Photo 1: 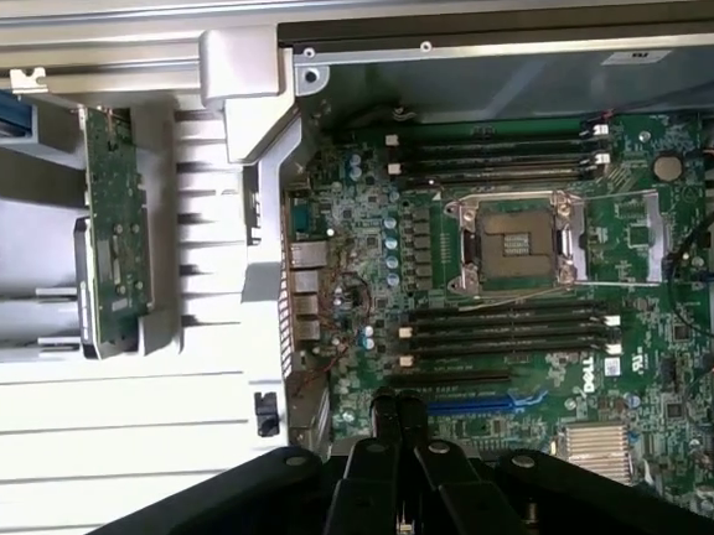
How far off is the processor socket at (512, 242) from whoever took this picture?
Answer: Roughly 14.1 in.
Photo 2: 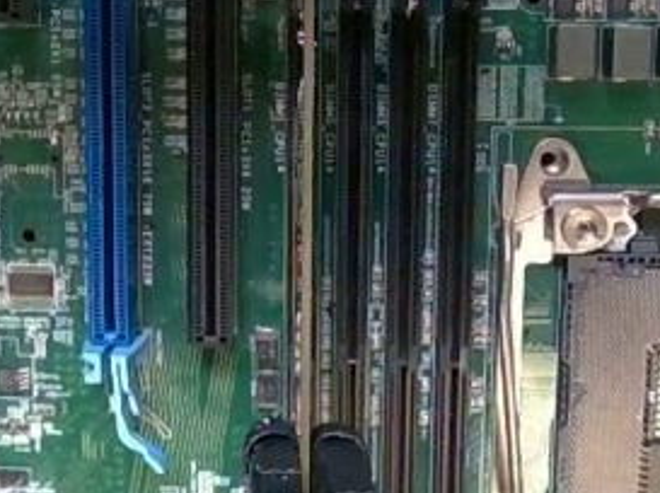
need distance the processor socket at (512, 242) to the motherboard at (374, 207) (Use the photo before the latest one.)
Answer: About 4.1 in, straight-line.
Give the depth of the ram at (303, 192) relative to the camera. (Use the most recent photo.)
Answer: Roughly 7.5 in from the viewpoint.
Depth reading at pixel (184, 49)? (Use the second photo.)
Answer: Close to 7.4 in.
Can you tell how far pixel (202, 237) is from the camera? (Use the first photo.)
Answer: Roughly 15.0 in.
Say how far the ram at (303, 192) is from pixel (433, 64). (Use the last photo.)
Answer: Approximately 1.4 in.
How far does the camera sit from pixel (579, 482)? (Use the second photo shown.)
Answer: About 8.1 in from the camera.
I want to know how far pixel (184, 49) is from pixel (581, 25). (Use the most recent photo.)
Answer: I get 3.1 in.
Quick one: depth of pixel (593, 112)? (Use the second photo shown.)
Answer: It's about 7.6 in away.
